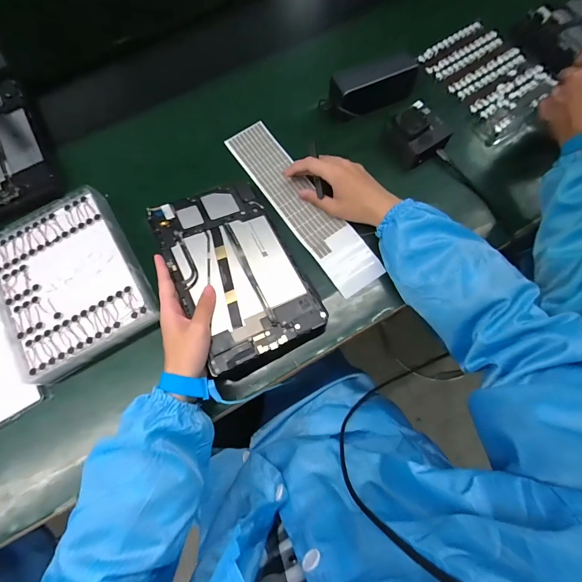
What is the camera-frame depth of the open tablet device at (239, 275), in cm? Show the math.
Edge pixels: (206, 191), (273, 360)
Real size across the line of sight ≈ 23.1 cm
Size in pixels = √((273 − 206)² + (360 − 191)²) = 182 px
Focal length ≈ 320 px
Depth = focal length × real size / size in pixels = 320 × 23.1 / 182 = 40.6 cm
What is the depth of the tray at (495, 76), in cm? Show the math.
Edge pixels: (453, 33), (535, 130)
Real size across the line of sight ≈ 20.1 cm
Size in pixels = √((535 − 453)² + (130 − 33)²) = 127 px
Depth = focal length × real size / size in pixels = 320 × 20.1 / 127 = 50.6 cm
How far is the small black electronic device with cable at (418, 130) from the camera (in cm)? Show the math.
Edge pixels: (391, 150), (440, 119)
Real size across the line of sight ≈ 8.4 cm
Size in pixels = √((440 − 391)² + (150 − 119)²) = 58 px
Depth = focal length × real size / size in pixels = 320 × 8.4 / 58 = 46.3 cm
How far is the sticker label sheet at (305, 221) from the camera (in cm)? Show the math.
Edge pixels: (243, 129), (367, 286)
Real size across the line of sight ≈ 29.7 cm
Size in pixels = √((367 − 243)² + (286 − 129)²) = 200 px
Depth = focal length × real size / size in pixels = 320 × 29.7 / 200 = 47.5 cm
